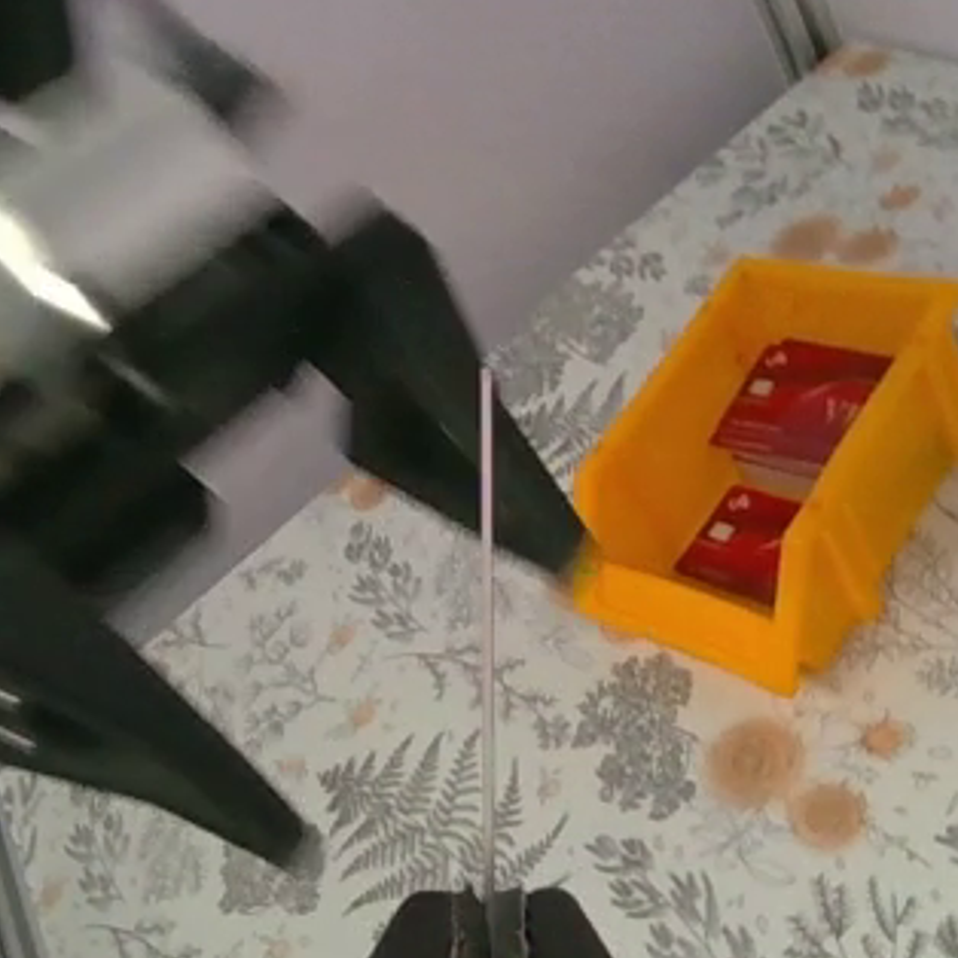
Give me a length estimate for the orange tray @ (651, 486). Answer in cm.
Answer: 18.6
What's the minimum gripper opening that fits around the orange tray @ (651, 486) (cm)?
Answer: 13.1
Need depth of the red card @ (803, 395) from the camera. Answer in cm.
Answer: 60.3
Along the viewing direction, how far away is the orange tray @ (651, 486) (cm)?
Answer: 59.9
